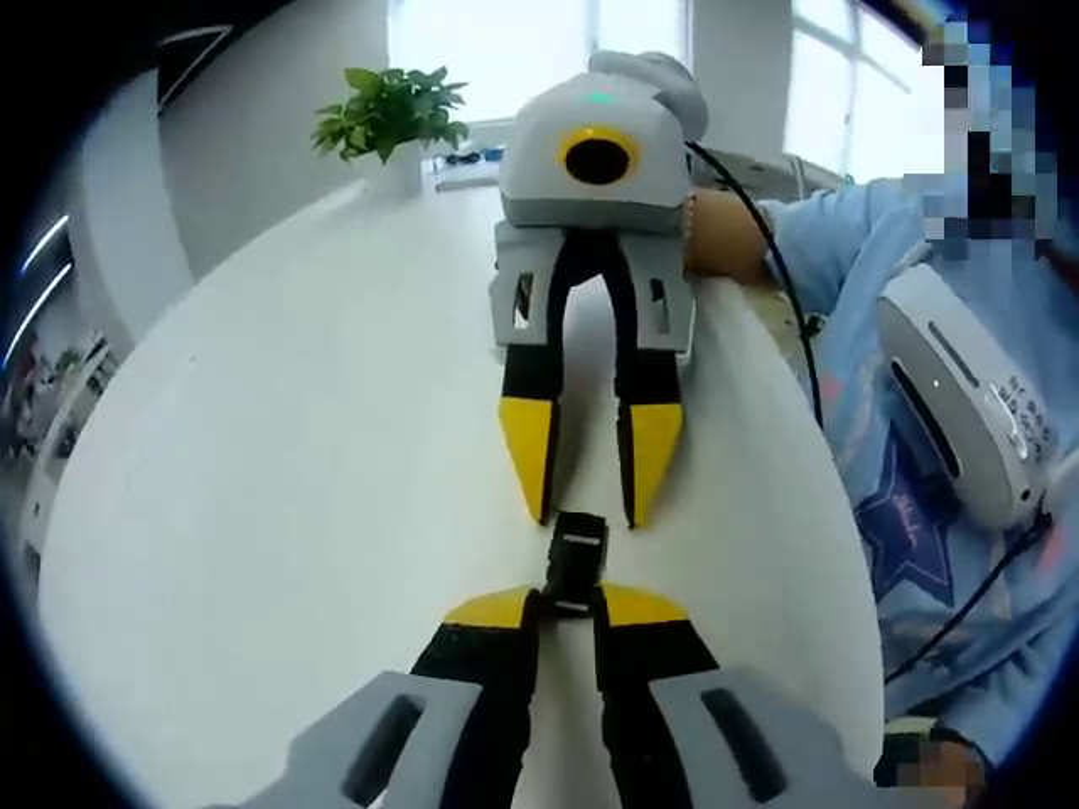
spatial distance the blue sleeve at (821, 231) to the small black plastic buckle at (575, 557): 12.7 inches.
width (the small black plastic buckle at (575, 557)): 0.8 inches.
